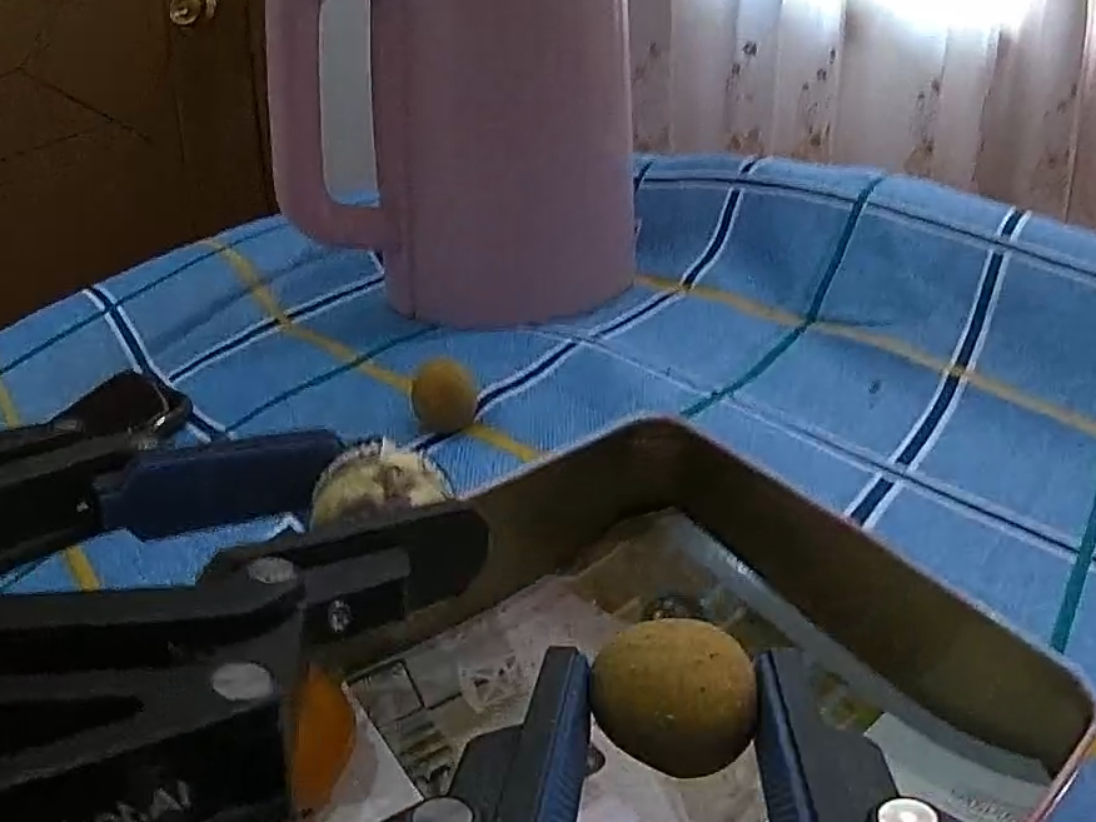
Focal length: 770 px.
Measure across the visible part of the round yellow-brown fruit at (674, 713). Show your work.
Actual size ≈ 2.5 cm
Edge pixels: (674, 618), (674, 777)
Size in pixels = 777 - 618 = 159 px
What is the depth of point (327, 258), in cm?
40.7
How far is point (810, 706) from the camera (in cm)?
10.1
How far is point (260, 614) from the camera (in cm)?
9.0
